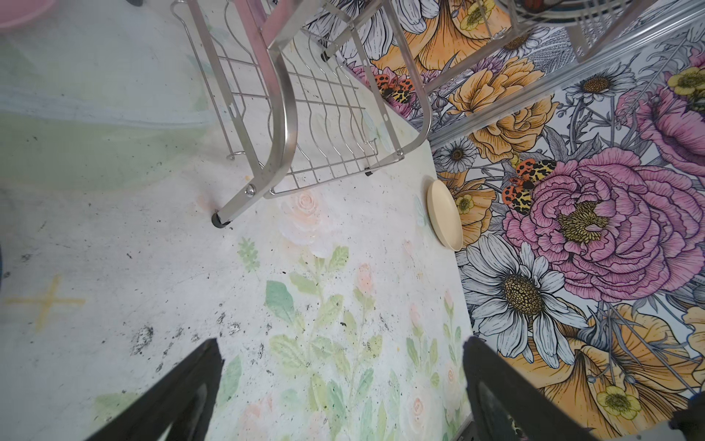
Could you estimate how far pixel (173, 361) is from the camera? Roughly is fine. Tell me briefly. Pixel (173, 361) lies at roughly 20 cm from the camera.
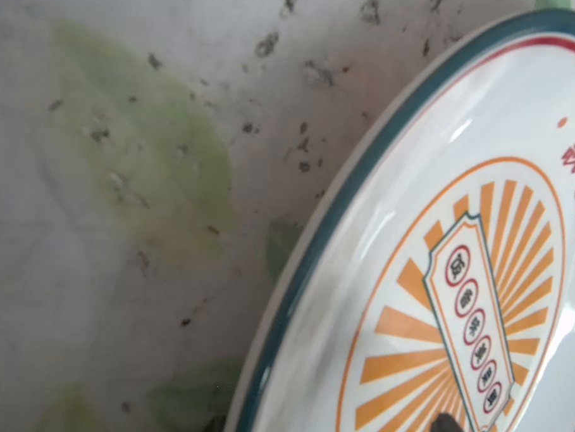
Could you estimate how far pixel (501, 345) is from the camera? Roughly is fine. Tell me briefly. Pixel (501, 345) lies at roughly 15 cm from the camera.
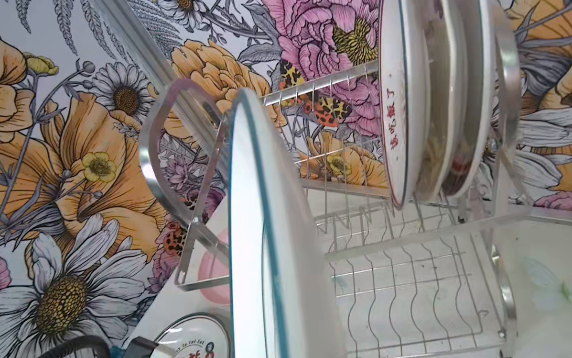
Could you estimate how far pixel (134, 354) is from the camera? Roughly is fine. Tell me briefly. Pixel (134, 354) lies at roughly 35 cm from the camera.
